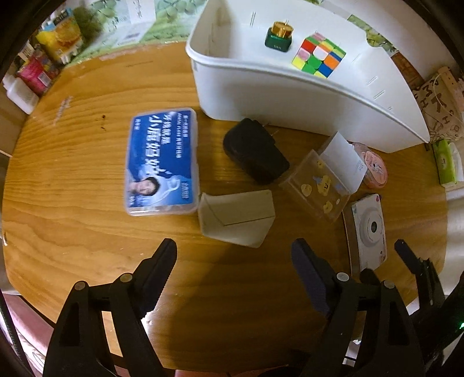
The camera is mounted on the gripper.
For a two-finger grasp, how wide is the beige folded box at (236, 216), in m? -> 0.040 meters
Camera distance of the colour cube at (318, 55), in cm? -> 15.8 centimeters
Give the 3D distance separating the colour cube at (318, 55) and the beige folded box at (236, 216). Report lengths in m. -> 0.228 meters
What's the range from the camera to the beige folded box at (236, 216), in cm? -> 13.4 centimeters
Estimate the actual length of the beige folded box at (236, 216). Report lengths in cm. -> 5.9 centimeters
